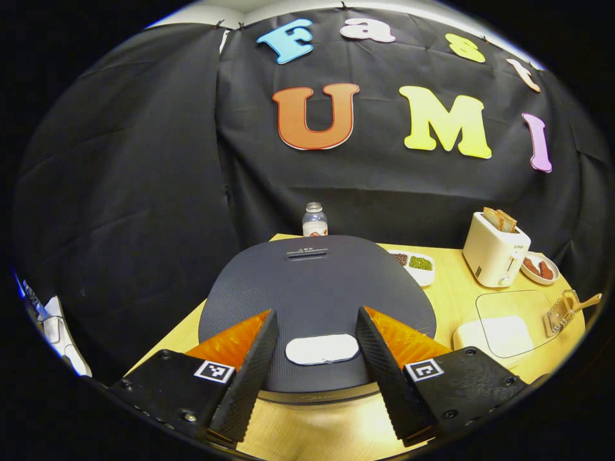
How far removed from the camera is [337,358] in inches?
4.36

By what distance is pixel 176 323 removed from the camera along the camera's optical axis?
67.3cm

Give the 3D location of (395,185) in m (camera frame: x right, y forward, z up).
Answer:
(0.291, 0.621, 0.172)

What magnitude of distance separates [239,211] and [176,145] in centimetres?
42.3

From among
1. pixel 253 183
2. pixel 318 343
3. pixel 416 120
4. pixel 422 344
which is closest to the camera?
pixel 422 344

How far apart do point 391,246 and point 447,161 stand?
1.313ft

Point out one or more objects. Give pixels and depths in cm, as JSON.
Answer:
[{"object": "closed rice cooker", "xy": [317, 294], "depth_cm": 17.9}]

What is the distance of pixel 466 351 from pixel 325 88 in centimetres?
80.3

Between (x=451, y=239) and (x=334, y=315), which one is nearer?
(x=334, y=315)

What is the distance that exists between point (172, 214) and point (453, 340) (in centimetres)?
89.8

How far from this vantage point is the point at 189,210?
2.247 ft

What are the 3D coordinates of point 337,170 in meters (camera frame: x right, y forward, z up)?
(0.100, 0.655, 0.229)

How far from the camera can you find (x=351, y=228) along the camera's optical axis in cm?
72.5

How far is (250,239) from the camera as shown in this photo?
2.918 ft

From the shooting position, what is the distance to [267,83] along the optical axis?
1.938ft

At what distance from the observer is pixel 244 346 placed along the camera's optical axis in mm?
95

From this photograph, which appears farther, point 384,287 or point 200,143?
point 200,143

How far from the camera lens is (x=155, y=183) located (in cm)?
55.0
